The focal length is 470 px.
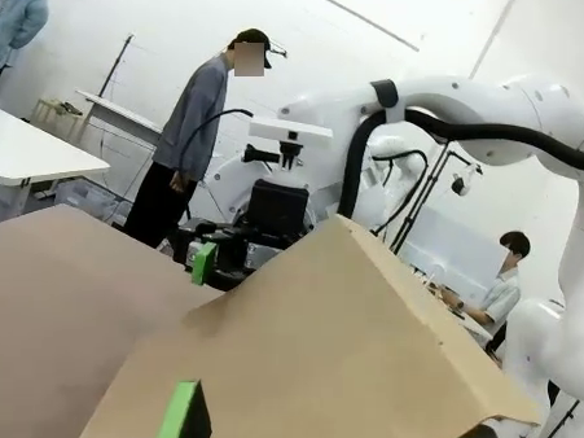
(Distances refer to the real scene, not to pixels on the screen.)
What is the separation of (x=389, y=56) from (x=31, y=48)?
10.766 feet

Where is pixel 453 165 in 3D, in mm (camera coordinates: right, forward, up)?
(1068, 2978, 368)

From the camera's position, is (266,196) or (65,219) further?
(65,219)

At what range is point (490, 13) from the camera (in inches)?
150.78

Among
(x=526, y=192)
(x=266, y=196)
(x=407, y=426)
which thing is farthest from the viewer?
(x=526, y=192)

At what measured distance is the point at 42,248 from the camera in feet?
1.845

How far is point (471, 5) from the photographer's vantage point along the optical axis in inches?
150.44

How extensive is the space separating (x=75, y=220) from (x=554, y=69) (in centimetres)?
455.0

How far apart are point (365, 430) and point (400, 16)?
14.047ft

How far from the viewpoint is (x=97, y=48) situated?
12.435ft

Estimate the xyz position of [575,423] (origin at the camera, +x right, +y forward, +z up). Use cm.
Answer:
(176.4, 234.0, -123.3)

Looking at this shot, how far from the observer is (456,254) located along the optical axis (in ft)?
8.049

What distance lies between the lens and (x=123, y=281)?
0.607 m

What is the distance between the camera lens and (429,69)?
154.84 inches

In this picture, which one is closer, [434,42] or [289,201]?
[289,201]

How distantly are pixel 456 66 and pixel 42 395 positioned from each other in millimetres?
4253

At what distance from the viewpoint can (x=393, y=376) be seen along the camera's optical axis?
0.144m

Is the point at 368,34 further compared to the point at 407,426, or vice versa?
the point at 368,34

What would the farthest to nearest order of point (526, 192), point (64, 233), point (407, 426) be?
point (526, 192) → point (64, 233) → point (407, 426)

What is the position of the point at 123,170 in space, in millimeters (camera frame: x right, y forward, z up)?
(-1399, 3734, 419)

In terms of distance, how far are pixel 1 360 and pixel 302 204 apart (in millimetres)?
295

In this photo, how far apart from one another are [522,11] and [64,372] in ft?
15.444

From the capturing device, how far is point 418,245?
263.6 cm
